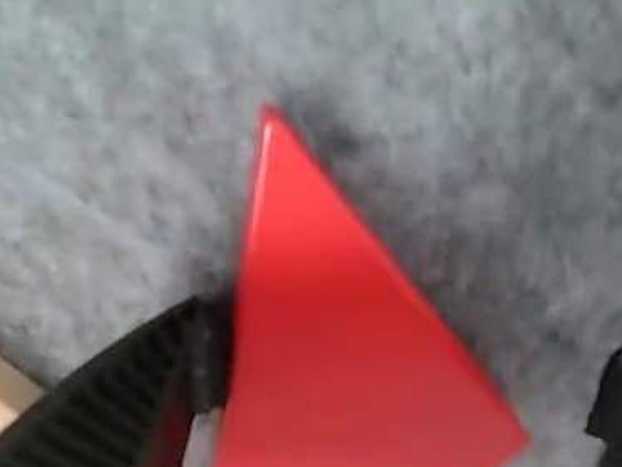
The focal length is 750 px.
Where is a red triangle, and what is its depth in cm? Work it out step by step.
Location: (363, 415)
Edge pixels: (234, 353), (492, 387)
Size in the image = √((492 - 234)² + (387 - 353)²) = 260 px
True size ≈ 4.1 cm
Distance from the camera = focal length × true size / size in the image = 750 × 4.1 / 260 = 11.8 cm
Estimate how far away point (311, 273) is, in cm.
10.9
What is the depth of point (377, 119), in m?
0.110
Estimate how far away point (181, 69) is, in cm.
10.7
